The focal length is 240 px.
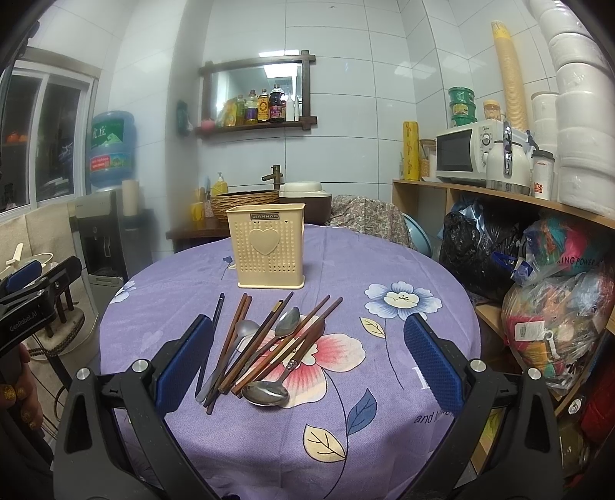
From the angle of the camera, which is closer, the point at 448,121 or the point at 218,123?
the point at 448,121

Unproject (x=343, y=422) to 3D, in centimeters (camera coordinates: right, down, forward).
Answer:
(3.3, 16.2, 17.4)

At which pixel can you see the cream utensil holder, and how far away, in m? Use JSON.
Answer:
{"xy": [266, 246], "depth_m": 0.423}

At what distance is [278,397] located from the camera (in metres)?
0.190

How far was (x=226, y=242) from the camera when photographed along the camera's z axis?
0.753m

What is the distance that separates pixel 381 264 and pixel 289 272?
232 millimetres

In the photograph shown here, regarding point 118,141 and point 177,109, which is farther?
point 177,109

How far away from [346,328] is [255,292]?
7.68 inches

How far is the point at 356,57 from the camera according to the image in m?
1.183

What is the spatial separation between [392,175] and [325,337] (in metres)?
1.374

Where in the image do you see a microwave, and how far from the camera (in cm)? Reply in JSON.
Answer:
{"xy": [467, 152], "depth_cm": 76.0}

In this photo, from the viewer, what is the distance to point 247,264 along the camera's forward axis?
440 mm

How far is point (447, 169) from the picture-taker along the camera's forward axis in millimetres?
943

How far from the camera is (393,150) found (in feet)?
4.531

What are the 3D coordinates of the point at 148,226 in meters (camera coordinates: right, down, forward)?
(-0.861, -0.118, 1.060)

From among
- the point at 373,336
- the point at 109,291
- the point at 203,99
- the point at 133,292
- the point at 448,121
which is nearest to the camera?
the point at 373,336

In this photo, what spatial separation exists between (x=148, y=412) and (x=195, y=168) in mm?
1568

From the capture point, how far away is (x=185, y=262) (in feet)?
1.923

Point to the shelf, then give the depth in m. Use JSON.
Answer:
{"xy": [500, 194], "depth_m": 0.525}

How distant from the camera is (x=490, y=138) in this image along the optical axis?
0.601 meters
